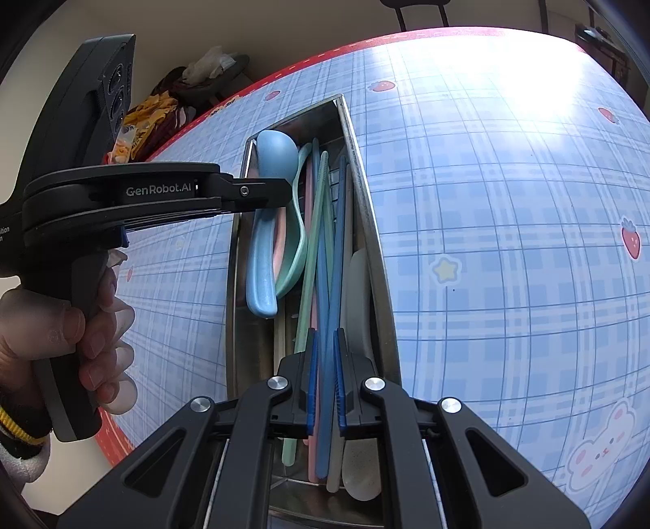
<question>Tell me the distance from the viewpoint to the blue chopstick at x=325, y=285. Answer in centimetres.</question>
<answer>14.2 cm</answer>
<question>Could you estimate how far the surface at x=295, y=72 is from the camera in centimetres?</question>
<answer>31.0 cm</answer>
<question>need distance the surface at x=295, y=72 to the blue chopstick at x=325, y=285
Answer in centimetres.</question>
<answer>37.1 cm</answer>
<question>If I drew a straight line from the surface at x=242, y=282 to the surface at x=444, y=409, how long would it be in centimetres?</question>
<answer>13.1 cm</answer>
<question>I'd like the distance from the camera to the surface at x=276, y=90. Answer in centimetres.</question>
<answer>30.7 cm</answer>
<question>Compare the depth of the surface at x=444, y=409 and the surface at x=242, y=282; which is closer to the camera?</question>
<answer>the surface at x=444, y=409</answer>
